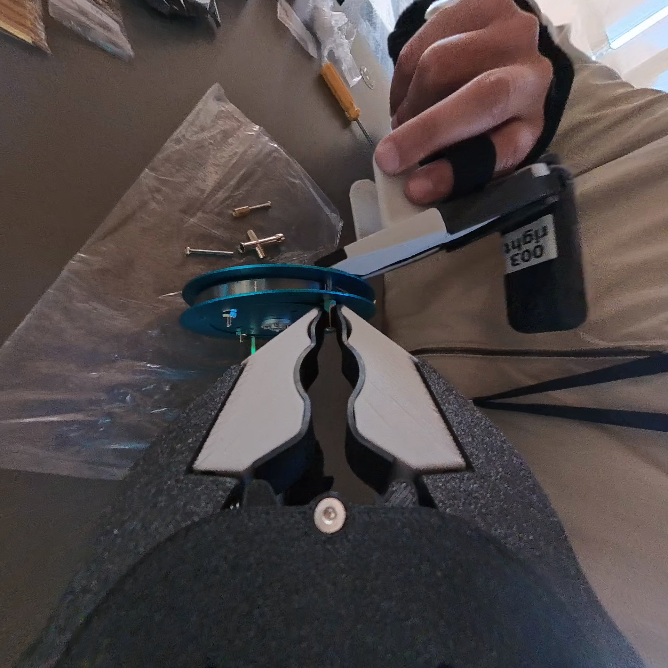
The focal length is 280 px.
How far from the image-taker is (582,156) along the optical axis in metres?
0.273

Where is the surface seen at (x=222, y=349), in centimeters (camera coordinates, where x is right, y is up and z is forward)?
(-8.6, -1.2, 21.4)

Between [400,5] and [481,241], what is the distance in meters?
4.108

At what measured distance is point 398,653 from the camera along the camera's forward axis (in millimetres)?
37

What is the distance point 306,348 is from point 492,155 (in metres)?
0.131

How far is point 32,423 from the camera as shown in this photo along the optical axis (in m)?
0.141

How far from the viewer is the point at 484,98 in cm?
12.1

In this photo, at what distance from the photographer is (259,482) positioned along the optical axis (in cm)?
6.0

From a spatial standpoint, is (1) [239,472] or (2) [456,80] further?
(2) [456,80]

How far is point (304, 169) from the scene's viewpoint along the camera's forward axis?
31.4cm

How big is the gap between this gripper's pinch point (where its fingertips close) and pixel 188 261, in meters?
0.128

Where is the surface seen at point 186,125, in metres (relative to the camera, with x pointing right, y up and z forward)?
(-0.119, 0.168, 0.227)

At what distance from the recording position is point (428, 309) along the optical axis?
0.341 m

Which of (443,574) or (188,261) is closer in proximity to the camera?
(443,574)

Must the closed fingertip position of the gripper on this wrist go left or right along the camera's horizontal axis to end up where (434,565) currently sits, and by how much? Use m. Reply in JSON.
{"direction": "right", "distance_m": 0.016}

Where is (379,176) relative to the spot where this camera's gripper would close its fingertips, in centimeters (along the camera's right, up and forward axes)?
(2.3, 6.7, -0.7)

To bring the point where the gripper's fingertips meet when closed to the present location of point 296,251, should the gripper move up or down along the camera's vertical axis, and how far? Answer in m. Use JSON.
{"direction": "up", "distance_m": 0.069}

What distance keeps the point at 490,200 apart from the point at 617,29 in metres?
2.956

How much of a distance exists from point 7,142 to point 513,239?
0.316 meters

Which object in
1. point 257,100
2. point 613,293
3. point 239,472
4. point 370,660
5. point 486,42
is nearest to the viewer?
point 370,660

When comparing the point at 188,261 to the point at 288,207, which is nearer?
the point at 188,261

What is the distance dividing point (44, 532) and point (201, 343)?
0.397ft

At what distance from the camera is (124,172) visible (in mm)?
190

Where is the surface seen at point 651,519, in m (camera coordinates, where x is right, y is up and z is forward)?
(0.222, -0.130, 0.196)

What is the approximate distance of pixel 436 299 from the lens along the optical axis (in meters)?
0.338

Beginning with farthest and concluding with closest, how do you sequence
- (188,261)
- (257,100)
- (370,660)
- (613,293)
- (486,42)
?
(257,100) → (613,293) → (188,261) → (486,42) → (370,660)

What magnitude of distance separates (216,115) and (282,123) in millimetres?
81
